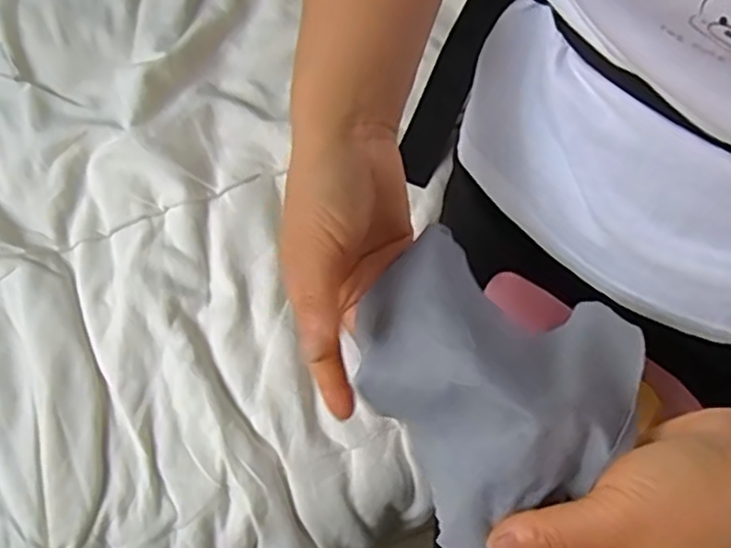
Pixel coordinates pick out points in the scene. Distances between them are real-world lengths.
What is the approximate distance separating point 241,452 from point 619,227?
0.30 m

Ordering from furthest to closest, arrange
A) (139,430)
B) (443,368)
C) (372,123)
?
(139,430), (372,123), (443,368)

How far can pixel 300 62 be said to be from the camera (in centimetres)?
32.9

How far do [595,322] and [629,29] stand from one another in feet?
0.44

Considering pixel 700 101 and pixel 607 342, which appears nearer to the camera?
pixel 700 101

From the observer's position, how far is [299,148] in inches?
12.59

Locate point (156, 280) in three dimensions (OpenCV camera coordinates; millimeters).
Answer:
(-158, 5, 507)

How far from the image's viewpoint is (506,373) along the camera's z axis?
28.0 centimetres

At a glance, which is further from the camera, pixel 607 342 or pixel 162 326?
pixel 162 326

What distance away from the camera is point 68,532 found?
45.9cm

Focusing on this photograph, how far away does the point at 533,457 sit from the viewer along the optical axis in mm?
262

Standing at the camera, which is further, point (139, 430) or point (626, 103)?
point (139, 430)

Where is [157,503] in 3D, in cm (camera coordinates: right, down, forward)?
(-14.7, 16.2, 47.1)

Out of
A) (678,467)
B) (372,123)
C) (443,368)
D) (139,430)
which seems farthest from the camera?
(139,430)

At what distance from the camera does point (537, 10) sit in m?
0.37

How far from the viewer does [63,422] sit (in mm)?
482

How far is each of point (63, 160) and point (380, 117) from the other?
1.055ft

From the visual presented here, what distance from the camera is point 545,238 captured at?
380 millimetres

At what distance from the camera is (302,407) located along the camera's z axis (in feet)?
1.58

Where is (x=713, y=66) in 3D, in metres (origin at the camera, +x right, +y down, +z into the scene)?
(0.124, -0.074, 0.241)

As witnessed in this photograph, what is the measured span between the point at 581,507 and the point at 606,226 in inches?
5.95

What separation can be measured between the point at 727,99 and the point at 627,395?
0.396 feet

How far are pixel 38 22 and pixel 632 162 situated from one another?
50.0 centimetres
